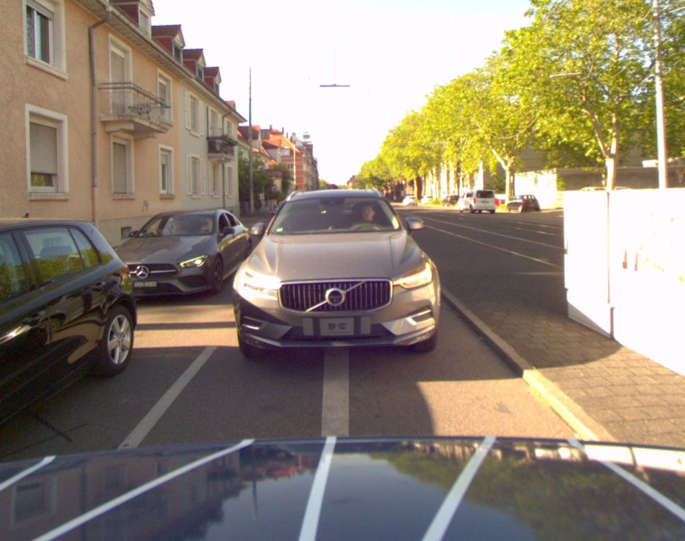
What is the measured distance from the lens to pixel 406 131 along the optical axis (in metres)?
75.2

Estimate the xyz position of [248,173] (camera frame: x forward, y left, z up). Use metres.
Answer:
(40.17, 8.20, 8.49)

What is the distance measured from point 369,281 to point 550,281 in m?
5.47

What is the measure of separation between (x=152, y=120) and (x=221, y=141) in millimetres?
10643

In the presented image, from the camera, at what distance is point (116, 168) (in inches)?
611

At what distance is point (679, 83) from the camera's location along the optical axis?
2458 cm

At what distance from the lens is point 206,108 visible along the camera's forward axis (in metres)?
25.3

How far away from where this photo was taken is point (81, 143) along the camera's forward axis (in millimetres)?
12844

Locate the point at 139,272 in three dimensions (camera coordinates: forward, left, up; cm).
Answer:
(696, 301, -1)

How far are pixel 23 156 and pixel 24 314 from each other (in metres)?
9.47

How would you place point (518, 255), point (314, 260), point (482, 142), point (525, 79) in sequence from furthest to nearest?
point (482, 142) > point (525, 79) > point (518, 255) > point (314, 260)

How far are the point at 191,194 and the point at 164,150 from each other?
12.4ft

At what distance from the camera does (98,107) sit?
13717 millimetres

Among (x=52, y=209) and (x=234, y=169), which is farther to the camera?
(x=234, y=169)

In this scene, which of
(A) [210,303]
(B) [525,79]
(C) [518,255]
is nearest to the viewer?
(A) [210,303]

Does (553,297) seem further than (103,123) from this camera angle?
No

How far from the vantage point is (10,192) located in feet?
33.4

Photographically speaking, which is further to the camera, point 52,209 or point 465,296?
point 52,209

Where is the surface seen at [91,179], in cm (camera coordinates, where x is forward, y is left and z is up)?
(1352, 747, 270)

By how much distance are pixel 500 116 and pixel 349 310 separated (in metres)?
39.3

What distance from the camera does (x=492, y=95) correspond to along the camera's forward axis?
130 feet

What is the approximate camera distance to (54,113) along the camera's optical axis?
11549 mm

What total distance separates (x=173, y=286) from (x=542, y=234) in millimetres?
13445
